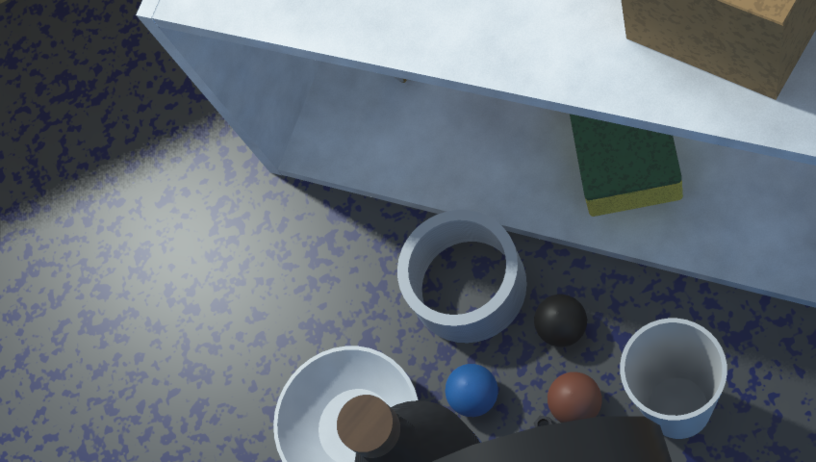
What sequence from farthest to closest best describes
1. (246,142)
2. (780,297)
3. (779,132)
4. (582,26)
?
(246,142), (780,297), (582,26), (779,132)

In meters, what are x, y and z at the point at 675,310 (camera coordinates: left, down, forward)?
(-0.203, 0.060, 0.909)

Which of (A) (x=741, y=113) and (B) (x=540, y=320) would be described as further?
(B) (x=540, y=320)

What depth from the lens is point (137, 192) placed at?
3.474ft

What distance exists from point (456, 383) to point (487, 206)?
6.07 inches

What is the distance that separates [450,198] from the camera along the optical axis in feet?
3.191

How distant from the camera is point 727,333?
89.4 cm

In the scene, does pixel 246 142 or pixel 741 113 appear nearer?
pixel 741 113

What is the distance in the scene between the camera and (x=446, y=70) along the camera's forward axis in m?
0.726

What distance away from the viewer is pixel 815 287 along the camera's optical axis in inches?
34.60

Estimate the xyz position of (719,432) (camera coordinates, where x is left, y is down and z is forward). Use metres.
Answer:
(-0.225, 0.146, 0.870)

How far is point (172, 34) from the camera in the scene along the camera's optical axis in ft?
2.691

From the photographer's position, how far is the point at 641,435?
39.7 cm

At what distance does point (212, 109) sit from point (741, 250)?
47.4cm

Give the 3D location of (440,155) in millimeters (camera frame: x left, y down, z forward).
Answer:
(-27, -62, 989)

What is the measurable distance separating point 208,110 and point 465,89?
404 mm

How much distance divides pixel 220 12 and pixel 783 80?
355 mm

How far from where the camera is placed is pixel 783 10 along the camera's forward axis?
597mm

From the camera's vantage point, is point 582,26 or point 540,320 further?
point 540,320

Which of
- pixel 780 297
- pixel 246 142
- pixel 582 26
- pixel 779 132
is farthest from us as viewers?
pixel 246 142

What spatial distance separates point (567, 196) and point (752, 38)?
0.340 meters

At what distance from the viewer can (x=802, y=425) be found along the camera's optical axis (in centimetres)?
85.8

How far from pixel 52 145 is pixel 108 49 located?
105 mm
